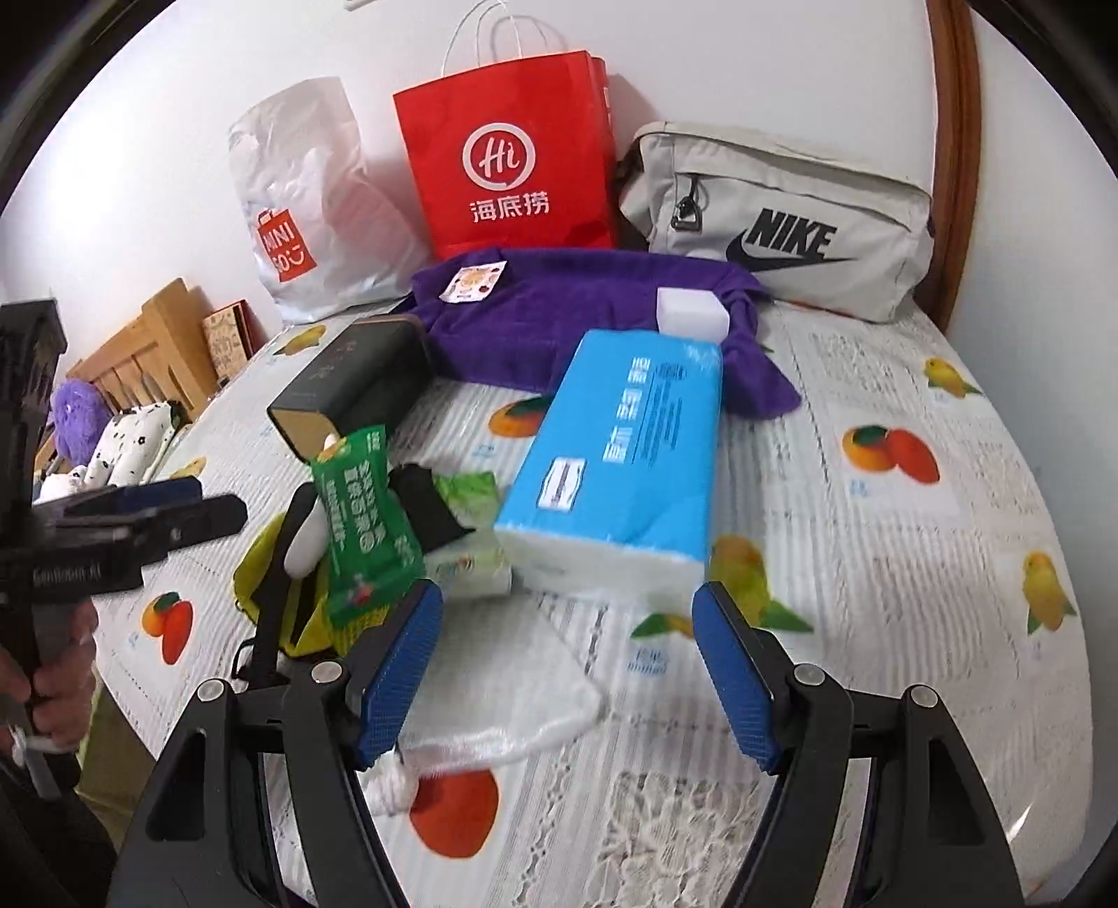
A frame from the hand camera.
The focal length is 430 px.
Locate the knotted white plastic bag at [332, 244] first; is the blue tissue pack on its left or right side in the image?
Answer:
right
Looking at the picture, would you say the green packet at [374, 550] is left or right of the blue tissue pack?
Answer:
left
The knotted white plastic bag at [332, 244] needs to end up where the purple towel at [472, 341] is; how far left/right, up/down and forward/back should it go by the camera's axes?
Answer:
right 8.0 inches / down 6.6 inches / back 3.2 inches
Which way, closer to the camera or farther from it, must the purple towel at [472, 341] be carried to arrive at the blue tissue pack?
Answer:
closer
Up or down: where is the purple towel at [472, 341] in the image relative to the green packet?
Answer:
up
